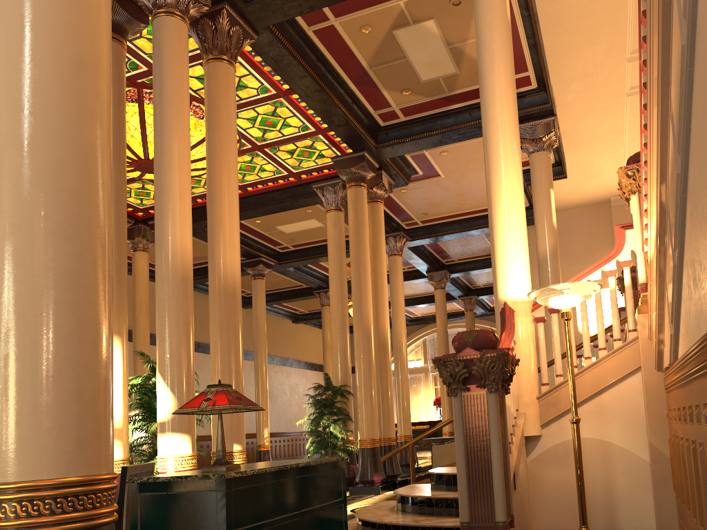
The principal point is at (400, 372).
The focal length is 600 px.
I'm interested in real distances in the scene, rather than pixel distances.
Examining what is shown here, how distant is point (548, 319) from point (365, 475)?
389cm

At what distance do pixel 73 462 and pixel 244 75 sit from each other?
27.2 ft

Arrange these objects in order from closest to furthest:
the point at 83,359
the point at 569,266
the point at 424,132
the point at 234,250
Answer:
the point at 83,359 → the point at 234,250 → the point at 424,132 → the point at 569,266

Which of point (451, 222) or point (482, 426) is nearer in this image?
point (482, 426)

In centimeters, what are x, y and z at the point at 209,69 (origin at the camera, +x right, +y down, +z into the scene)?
(-223, -345, 684)

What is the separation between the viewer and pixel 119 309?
20.1 ft

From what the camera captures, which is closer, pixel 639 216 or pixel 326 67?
pixel 639 216

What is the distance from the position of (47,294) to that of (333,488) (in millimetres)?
2186

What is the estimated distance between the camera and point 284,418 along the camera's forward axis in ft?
78.9

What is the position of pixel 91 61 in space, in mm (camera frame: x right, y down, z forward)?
(-960, -950, 1838)

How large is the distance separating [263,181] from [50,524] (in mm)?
11340

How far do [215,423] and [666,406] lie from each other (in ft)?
14.6

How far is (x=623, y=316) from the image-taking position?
9310mm

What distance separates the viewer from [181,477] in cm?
267

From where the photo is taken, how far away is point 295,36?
7689 mm

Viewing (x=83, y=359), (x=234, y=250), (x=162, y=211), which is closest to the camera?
(x=83, y=359)

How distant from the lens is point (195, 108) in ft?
29.5

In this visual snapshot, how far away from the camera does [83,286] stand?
1.74 m

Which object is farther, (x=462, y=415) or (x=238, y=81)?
(x=238, y=81)

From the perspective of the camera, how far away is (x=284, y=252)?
54.6 feet

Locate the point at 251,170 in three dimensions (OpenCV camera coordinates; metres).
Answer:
(-2.91, -3.87, 11.50)

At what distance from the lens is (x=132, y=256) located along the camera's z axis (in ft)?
43.3

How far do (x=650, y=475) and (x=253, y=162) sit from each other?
30.2ft
